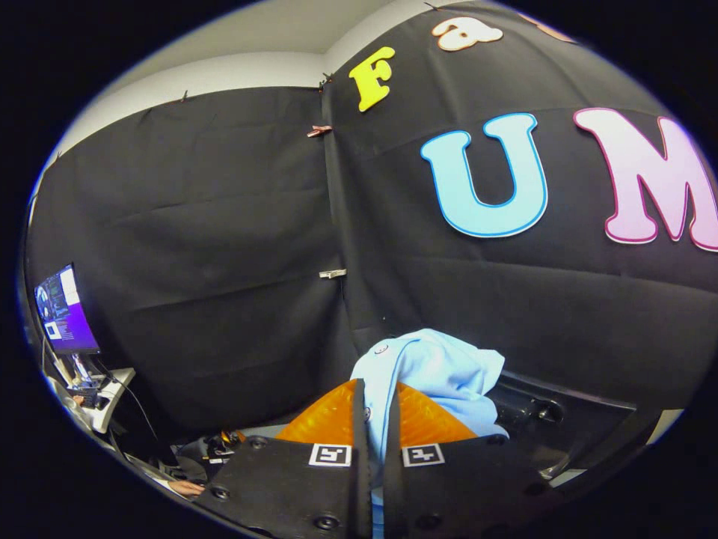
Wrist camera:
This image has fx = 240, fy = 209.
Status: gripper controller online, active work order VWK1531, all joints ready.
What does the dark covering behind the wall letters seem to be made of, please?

It seems to be made of fabric.

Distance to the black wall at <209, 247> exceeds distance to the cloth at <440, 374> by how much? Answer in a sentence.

Along the optical axis, the black wall at <209, 247> lies beyond the cloth at <440, 374> by 0.599 meters.

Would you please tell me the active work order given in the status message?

The active work order is VWK1531.

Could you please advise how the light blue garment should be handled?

Grip a fold of it gently and lift it slowly so that it doesn't snag or stretch.

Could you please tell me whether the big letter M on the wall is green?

No, it isn't.

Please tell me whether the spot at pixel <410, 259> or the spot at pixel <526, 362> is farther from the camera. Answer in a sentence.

Of the pair the spot at pixel <410, 259> and the spot at pixel <526, 362>, the one farther out is the spot at pixel <410, 259>.

